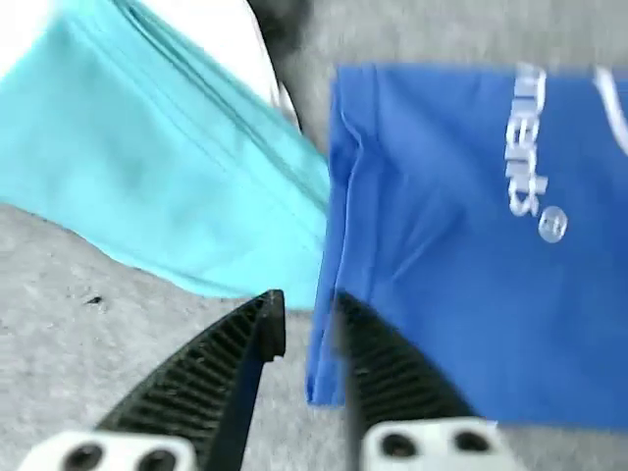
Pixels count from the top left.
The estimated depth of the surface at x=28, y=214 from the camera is 236 millimeters.
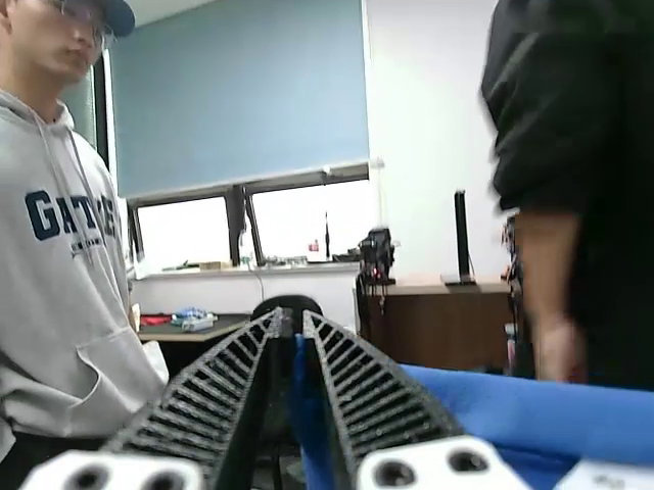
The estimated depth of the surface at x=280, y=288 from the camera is 2631 millimeters.
